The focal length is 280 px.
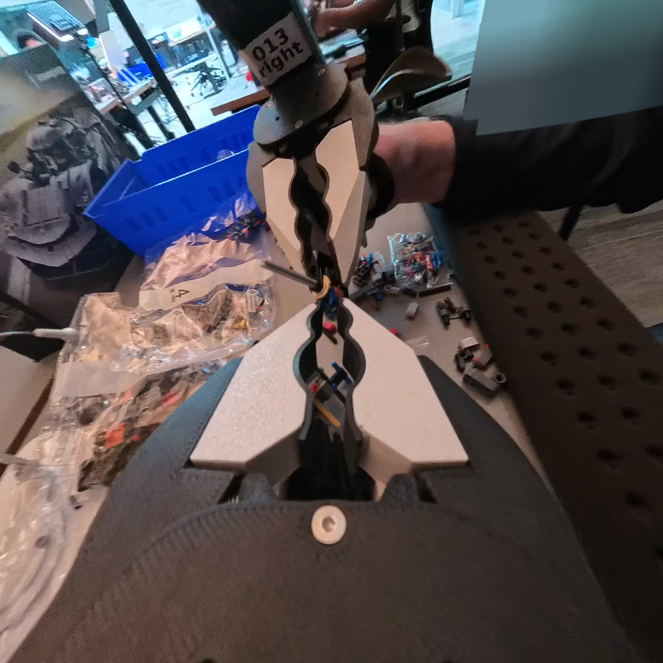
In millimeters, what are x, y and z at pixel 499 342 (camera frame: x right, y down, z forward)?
(131, 8, 217)

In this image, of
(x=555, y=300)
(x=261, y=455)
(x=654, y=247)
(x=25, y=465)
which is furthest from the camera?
(x=654, y=247)

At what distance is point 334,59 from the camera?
1.247 m

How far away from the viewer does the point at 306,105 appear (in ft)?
0.594

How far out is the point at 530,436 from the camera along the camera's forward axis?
0.603ft

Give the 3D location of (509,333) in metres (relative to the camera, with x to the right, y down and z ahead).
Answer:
(0.137, 0.001, 0.214)

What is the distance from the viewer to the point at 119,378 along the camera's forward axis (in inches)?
12.00

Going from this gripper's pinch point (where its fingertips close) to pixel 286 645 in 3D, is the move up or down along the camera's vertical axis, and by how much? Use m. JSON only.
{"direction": "down", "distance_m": 0.057}

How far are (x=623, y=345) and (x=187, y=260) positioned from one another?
472 mm

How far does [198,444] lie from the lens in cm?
6.7

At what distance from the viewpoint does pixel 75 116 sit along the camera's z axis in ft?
1.480

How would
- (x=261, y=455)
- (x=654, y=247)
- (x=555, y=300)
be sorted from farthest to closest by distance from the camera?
(x=654, y=247), (x=555, y=300), (x=261, y=455)

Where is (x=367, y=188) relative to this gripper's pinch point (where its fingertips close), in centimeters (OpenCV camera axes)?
(2.0, -6.6, 0.7)

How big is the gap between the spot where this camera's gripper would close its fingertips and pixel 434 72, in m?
0.461

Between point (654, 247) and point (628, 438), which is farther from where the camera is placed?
point (654, 247)

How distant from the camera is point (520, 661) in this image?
36 millimetres

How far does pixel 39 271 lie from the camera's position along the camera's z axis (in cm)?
36.9

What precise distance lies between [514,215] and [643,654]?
1.030ft

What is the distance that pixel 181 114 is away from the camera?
47.39 inches

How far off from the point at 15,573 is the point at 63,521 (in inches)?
1.43

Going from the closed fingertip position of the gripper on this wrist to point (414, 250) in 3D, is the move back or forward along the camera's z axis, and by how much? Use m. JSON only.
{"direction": "forward", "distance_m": 0.166}

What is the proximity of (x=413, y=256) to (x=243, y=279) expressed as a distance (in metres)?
0.213

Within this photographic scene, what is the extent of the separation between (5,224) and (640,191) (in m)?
0.705

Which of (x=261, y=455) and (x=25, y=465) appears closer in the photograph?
(x=261, y=455)

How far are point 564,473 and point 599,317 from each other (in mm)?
119

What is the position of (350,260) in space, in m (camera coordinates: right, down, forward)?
(0.010, -0.038, 0.150)

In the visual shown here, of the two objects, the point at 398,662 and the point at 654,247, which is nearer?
the point at 398,662
